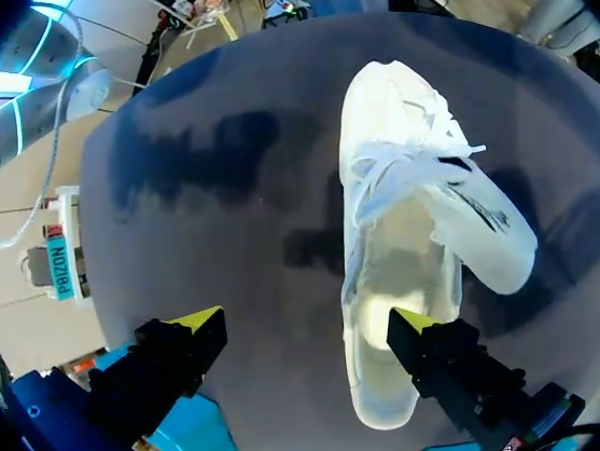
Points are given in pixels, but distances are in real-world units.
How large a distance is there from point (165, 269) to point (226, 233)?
0.16 meters

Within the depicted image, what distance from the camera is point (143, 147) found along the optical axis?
1.076 feet

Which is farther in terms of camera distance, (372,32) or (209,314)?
(372,32)

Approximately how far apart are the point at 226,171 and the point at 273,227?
92mm

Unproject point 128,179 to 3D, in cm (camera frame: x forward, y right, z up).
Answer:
(35.3, -34.2, 9.0)

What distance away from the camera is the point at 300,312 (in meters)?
0.25

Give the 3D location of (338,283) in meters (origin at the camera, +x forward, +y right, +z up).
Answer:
(0.228, 0.040, -0.060)

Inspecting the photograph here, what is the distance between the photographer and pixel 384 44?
18.2 cm

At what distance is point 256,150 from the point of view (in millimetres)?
246

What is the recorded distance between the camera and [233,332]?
11.32 inches

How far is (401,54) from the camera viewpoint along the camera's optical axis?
17.8 cm

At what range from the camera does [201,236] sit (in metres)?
0.29

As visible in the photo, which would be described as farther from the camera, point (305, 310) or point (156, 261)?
point (156, 261)

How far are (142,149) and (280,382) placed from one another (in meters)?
0.45

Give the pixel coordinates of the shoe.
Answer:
[418,253]

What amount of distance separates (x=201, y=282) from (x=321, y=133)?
250 mm

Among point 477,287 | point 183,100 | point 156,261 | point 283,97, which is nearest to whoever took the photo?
point 477,287

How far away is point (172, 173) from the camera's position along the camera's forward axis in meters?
0.30
